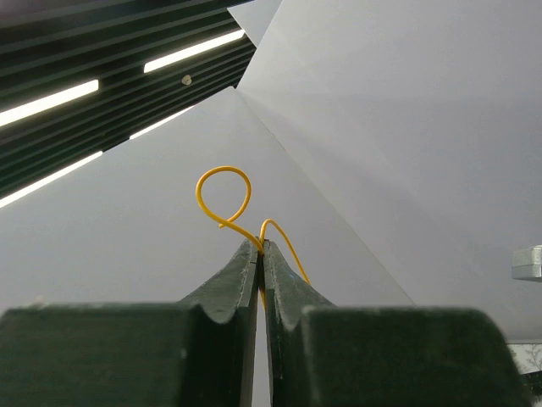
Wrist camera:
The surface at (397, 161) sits 757 millimeters from the camera.
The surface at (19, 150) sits 2248 millimeters from the camera.
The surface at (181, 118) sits 870 millimeters from the camera.
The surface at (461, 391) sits 29 millimeters from the camera.
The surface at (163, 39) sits 2350 millimeters from the camera.
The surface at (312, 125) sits 856 millimeters from the camera.
